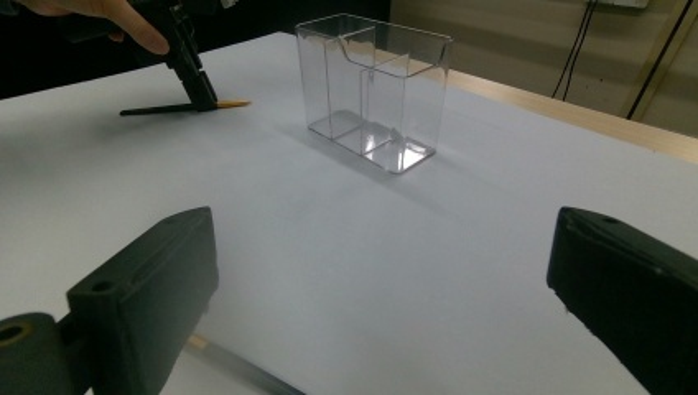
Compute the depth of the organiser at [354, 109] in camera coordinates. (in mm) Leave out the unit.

302

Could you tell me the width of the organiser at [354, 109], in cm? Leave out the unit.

12.9

